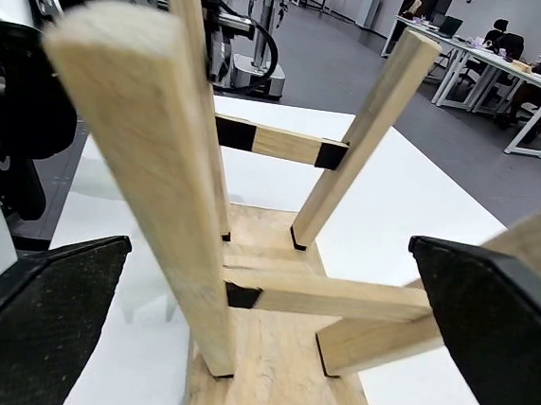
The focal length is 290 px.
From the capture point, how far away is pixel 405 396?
241mm

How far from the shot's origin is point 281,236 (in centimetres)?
35.5

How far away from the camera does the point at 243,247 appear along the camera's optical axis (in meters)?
0.326

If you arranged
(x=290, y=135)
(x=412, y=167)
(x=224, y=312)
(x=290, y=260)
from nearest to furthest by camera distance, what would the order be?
(x=224, y=312) → (x=290, y=135) → (x=290, y=260) → (x=412, y=167)

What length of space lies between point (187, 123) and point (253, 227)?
293 millimetres

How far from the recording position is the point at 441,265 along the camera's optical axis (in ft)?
0.265

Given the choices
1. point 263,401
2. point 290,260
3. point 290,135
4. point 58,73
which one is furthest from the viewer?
point 290,260

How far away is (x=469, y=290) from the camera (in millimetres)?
68

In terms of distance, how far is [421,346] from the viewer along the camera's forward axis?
157mm

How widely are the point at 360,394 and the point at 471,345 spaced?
189 mm

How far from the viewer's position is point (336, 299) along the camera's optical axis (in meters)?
0.133

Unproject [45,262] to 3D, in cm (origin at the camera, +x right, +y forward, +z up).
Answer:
(-5.1, 6.5, -1.4)

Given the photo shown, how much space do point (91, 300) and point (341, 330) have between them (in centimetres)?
18.6

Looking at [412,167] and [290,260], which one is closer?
[290,260]

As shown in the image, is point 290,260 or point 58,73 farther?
point 290,260

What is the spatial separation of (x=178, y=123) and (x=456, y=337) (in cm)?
8.6

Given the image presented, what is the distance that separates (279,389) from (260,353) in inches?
1.15

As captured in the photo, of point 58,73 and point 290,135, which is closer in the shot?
point 58,73

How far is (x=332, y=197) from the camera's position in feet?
0.940

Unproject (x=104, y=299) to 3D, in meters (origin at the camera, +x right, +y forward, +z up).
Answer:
(-0.049, 0.083, -0.029)

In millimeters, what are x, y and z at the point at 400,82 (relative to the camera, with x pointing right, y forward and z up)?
(93, 215, 85)

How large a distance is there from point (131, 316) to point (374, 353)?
20.4 centimetres

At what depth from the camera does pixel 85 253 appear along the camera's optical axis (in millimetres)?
77
